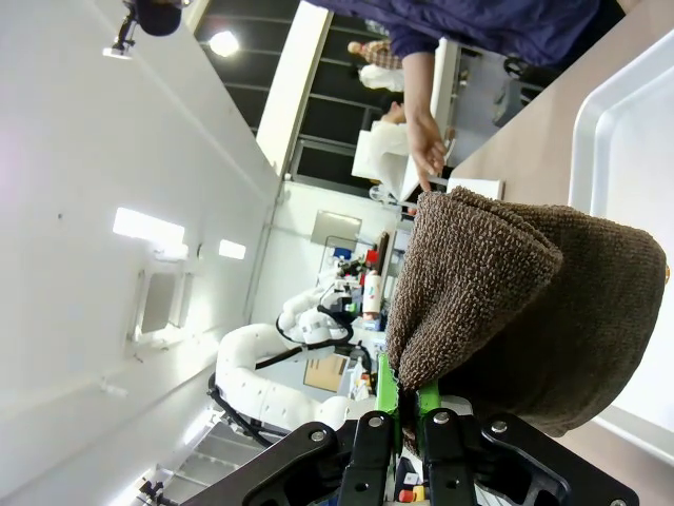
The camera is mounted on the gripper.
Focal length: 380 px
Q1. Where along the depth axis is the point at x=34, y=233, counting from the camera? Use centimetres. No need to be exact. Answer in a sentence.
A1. Relative to the camera, the point at x=34, y=233 sits at a depth of 146 cm.

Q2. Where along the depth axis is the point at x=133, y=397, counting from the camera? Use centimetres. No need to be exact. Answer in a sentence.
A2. Relative to the camera, the point at x=133, y=397 sits at a depth of 272 cm.

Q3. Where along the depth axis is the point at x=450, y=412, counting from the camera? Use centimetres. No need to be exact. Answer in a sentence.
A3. Relative to the camera, the point at x=450, y=412 sits at a depth of 10 cm.

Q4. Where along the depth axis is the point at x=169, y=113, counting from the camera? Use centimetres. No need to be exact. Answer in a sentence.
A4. Relative to the camera, the point at x=169, y=113 sits at a depth of 252 cm.

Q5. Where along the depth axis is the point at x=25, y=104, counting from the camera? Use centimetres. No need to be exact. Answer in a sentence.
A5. Relative to the camera, the point at x=25, y=104 sits at a depth of 119 cm.

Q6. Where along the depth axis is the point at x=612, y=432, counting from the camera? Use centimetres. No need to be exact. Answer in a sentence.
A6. Relative to the camera, the point at x=612, y=432 sits at a depth of 26 cm.

